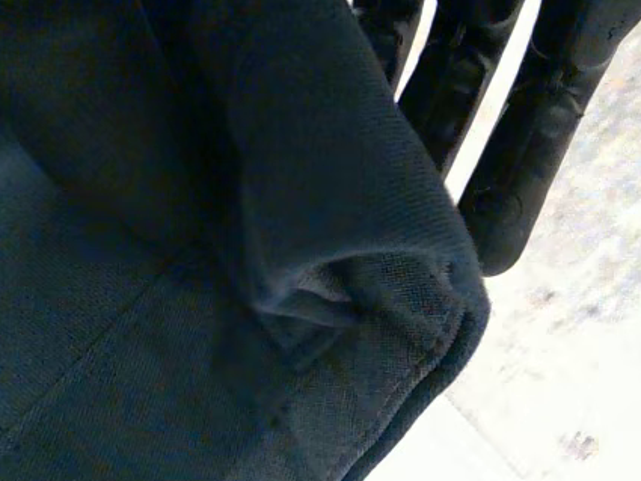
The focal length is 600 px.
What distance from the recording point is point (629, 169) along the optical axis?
1.747 ft

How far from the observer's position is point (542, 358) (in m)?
0.566

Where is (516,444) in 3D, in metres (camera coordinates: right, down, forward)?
(0.190, 0.198, 0.574)

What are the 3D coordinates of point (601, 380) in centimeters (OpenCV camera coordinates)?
(25.3, 12.7, 53.7)

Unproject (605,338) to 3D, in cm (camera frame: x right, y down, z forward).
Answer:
(25.6, 8.8, 53.6)

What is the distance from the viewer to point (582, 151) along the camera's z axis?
55.4 cm

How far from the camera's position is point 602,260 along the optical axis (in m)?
0.541

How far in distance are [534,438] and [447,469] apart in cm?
10.2

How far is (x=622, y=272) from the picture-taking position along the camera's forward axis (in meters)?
0.532

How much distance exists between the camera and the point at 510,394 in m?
0.580

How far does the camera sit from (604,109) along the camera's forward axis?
0.547m

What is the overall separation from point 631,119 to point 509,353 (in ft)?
0.790

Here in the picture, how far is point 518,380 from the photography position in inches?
22.69

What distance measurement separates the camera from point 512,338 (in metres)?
0.582

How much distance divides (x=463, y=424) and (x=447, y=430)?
0.032 m
